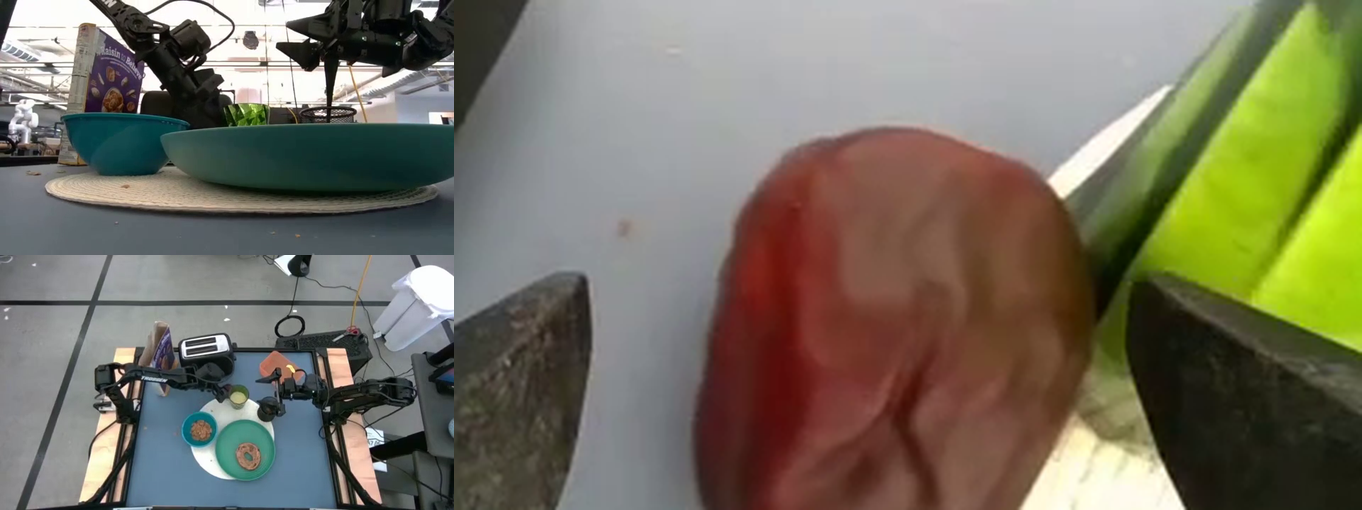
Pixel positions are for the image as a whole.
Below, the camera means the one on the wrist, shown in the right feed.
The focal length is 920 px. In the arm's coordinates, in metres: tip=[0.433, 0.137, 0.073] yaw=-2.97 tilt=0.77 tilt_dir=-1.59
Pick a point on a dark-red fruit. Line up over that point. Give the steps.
Dark-red fruit: at (898, 353)
Going straight down, the gripper lands at: (842, 352)
Error right in the picture: about 0.008 m
Error up in the picture: about 0.001 m
Picture right, in the arm's axes = (cos(yaw), sin(yaw)) = (cos(-2.97), sin(-2.97)) = (-0.985, -0.171)
Picture up, in the arm's axes = (-sin(yaw), cos(yaw)) = (0.171, -0.985)
Move = error right * picture right + error up * picture up = 0.008 * (-0.985, -0.171) + 0.001 * (0.171, -0.985) = (-0.008, -0.002) m
Target = tip + move = (0.433, 0.137) + (-0.008, -0.002) = (0.425, 0.135) m
Distance to move = sqrt((-0.008)^2 + (-0.002)^2) = 0.008 m
Lined up before the move (within 0.02 m)? 0.008 < 0.02, so yes
